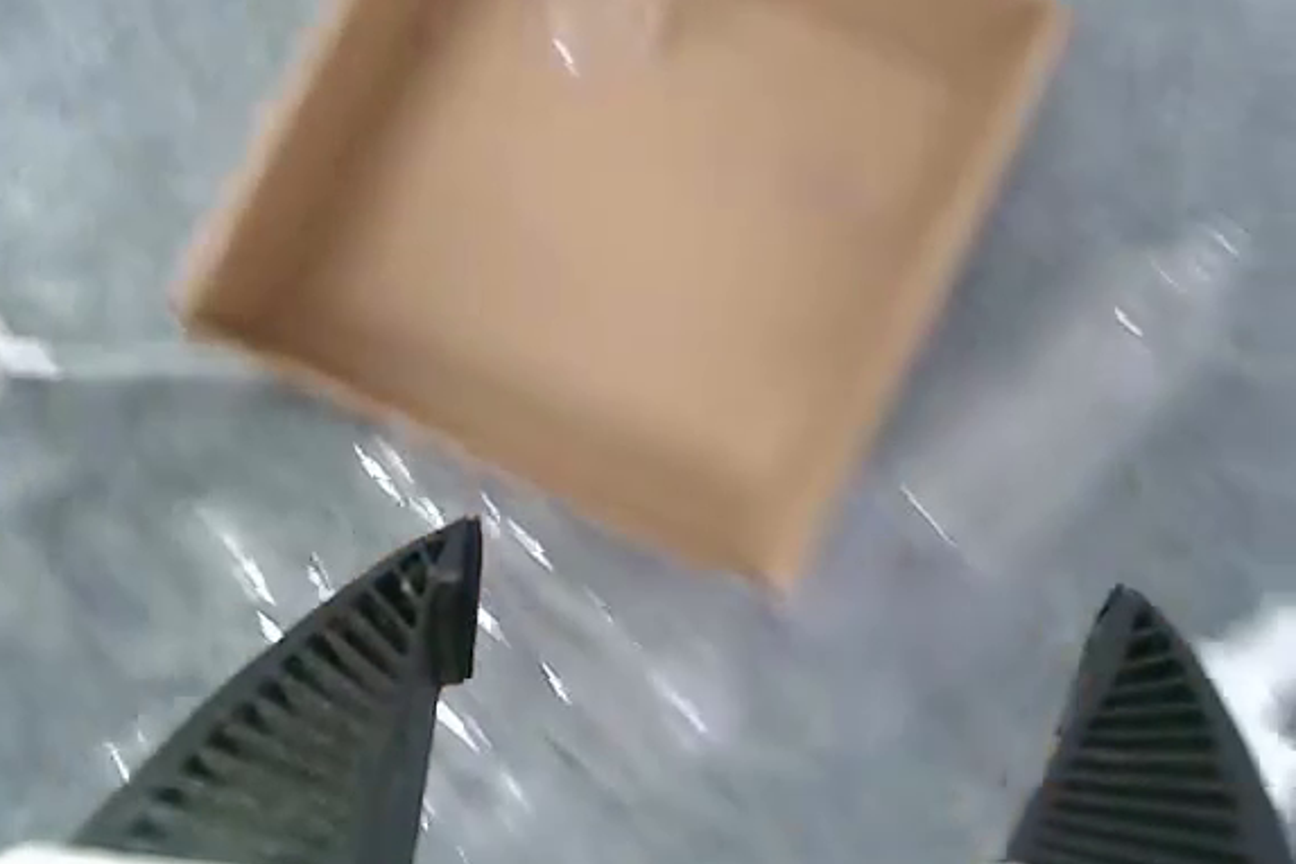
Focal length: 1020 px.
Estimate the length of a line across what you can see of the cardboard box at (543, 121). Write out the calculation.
Physical size ≈ 18.9 cm
Opposite edges: (327, 20), (937, 307)
Size in the image = √((937 - 327)² + (307 - 20)²) = 674 px
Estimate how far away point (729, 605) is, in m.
0.316
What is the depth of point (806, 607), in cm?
31.8
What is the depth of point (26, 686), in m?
0.305
